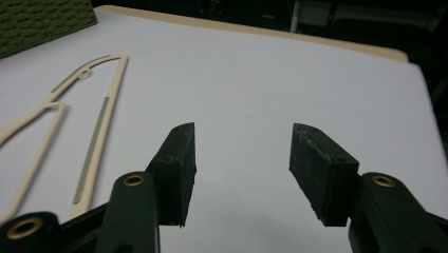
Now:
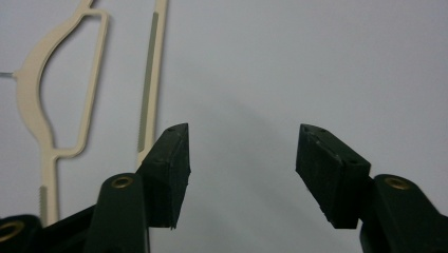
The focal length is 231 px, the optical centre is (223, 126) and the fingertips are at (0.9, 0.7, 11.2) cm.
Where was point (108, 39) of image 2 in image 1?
[62, 121]
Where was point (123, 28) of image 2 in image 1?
[77, 112]
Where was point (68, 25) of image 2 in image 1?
[27, 116]
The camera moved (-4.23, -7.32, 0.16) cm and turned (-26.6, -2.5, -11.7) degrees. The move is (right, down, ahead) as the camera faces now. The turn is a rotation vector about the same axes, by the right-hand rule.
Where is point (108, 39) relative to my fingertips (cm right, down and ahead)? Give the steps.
Match in image 1: (62, 121)
Lens distortion: small
With the camera's turn undone = (62, 121) rotated by (26.6, 2.5, 11.7) degrees = (68, -32)
Parallax in y = -32 - 39 = -71 px
Pixels from centre = -32 - 126 = -158 px
Depth = (focal length * move down - pixels from centre * move ahead) / parallax = (231 * (-7.32) - (-158) * 0.16) / (-71) = (-1690.92 - (-25.28)) / (-71) = -1665.64 / (-71) = 23.5 cm
Right of the camera: about -11.9 cm
Down from the camera: about -8.9 cm
Offset = (right, down, depth) - fingertips = (-11.9, -8.9, 23.5) - (0.9, 0.7, 11.2) = (-12.8, -9.6, 12.3) cm
Between the fingers? no
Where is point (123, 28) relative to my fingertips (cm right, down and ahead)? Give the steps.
Match in image 1: (77, 112)
Lens distortion: small
With the camera's turn undone = (77, 112) rotated by (26.6, 2.5, 11.7) degrees = (84, -41)
Parallax in y = -41 - 28 = -69 px
Pixels from centre = -41 - 126 = -167 px
Depth = (focal length * move down - pixels from centre * move ahead) / parallax = (231 * (-7.32) - (-167) * 0.16) / (-69) = (-1690.92 - (-26.72)) / (-69) = -1664.2 / (-69) = 24.1 cm
Right of the camera: about -10.6 cm
Down from the camera: about -10.3 cm
Offset = (right, down, depth) - fingertips = (-10.6, -10.3, 24.1) - (0.9, 0.7, 11.2) = (-11.5, -11.0, 12.9) cm
Between the fingers? no
